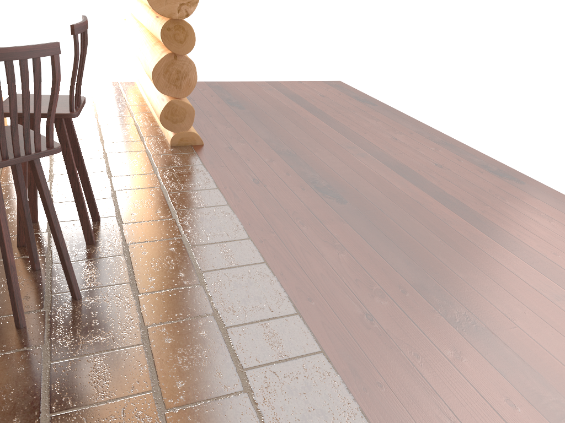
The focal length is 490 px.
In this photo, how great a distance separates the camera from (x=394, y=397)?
7.20 ft

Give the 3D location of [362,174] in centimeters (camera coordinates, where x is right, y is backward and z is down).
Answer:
(73, -451, -34)

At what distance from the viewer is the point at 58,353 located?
226 centimetres

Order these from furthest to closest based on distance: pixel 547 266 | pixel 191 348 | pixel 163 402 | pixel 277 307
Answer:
pixel 547 266 → pixel 277 307 → pixel 191 348 → pixel 163 402

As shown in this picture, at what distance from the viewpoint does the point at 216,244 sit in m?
3.22

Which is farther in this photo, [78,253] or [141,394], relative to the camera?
[78,253]

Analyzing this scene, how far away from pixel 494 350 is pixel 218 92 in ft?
17.1

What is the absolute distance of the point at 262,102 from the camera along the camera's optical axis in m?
6.44

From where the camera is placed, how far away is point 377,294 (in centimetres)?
287

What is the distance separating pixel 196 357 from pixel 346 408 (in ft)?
2.39

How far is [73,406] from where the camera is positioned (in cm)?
201

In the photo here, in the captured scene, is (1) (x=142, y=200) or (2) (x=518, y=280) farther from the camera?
(1) (x=142, y=200)

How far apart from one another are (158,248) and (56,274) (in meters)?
0.61

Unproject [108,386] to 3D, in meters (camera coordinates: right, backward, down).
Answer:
(-0.75, -2.12, 0.76)

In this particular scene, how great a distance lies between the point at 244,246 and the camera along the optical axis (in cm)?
323

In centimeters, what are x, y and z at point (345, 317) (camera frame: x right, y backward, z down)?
(34, -267, 58)

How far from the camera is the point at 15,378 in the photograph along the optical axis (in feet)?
6.95

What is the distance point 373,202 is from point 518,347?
1.70 metres

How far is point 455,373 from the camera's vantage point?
2.36m

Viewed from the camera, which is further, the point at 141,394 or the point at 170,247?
the point at 170,247

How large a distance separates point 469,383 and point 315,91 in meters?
5.58

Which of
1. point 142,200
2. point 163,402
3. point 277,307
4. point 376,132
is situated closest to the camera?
point 163,402

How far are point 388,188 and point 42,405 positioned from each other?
3130 millimetres
